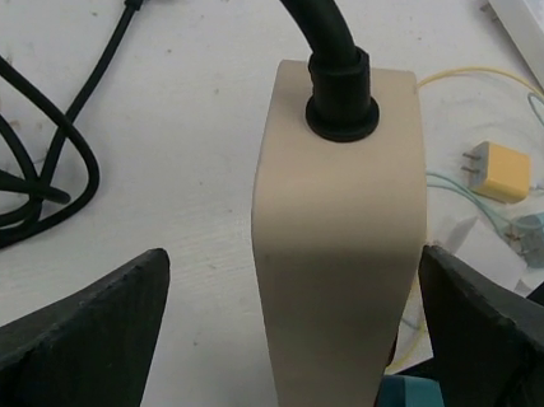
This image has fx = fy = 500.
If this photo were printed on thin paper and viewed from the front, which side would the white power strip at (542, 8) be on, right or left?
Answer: Right
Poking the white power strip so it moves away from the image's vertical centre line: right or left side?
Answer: Left
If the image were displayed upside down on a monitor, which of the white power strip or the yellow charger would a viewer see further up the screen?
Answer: The yellow charger
